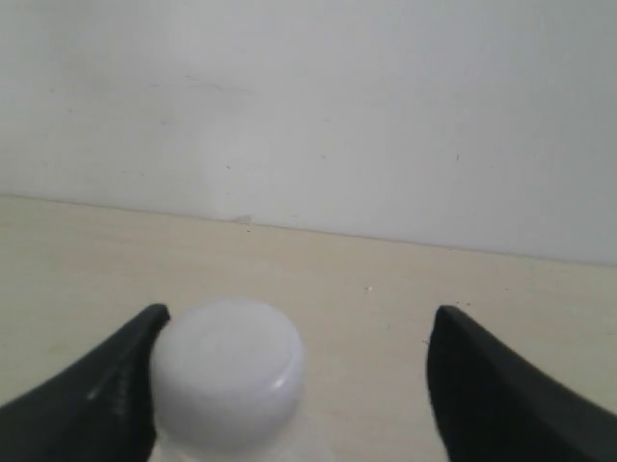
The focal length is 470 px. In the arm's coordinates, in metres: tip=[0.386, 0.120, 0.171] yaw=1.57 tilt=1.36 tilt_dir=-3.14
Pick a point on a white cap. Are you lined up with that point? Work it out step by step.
White cap: pixel (228, 370)
Where the gripper would land if lowered straight down: below the image
Gap right in the image: about -0.014 m
Gap up in the image: about -0.023 m (as if seen from straight overhead; perspective puts the point's pixel above the landing spot)
Image right, in the arm's axes = (cos(yaw), sin(yaw)) = (cos(1.57), sin(1.57)) = (0.001, 1.000)
Image up, in the arm's axes = (-sin(yaw), cos(yaw)) = (-1.000, 0.001)
Move = gap right * image right + gap up * image up = -0.014 * (0.001, 1.000) + (-0.023) * (-1.000, 0.001) = (0.023, -0.014) m
New position = tip + move = (0.386, 0.120) + (0.023, -0.014) = (0.409, 0.106) m
Length of the move = sqrt(0.023^2 + (-0.014)^2) = 0.027 m
Lined up (within 0.02 m)? 0.027 >= 0.02, so no
